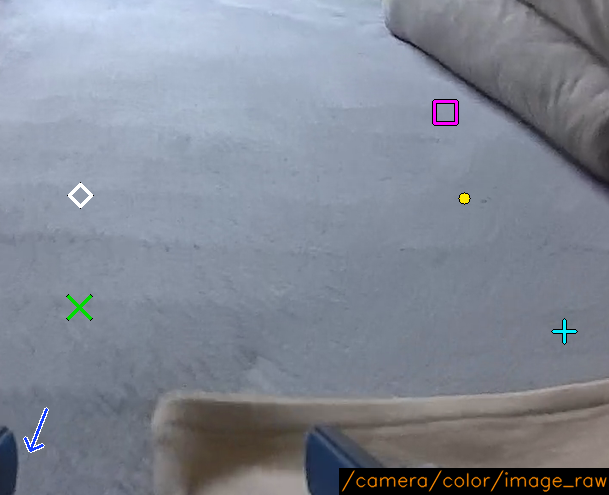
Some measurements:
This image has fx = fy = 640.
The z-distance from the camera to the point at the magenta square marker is 61.6 cm.
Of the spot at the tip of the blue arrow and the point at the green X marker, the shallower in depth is the spot at the tip of the blue arrow.
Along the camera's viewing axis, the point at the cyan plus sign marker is 32.4 cm out.
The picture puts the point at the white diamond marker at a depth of 36.6 cm.
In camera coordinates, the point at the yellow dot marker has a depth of 44.7 cm.
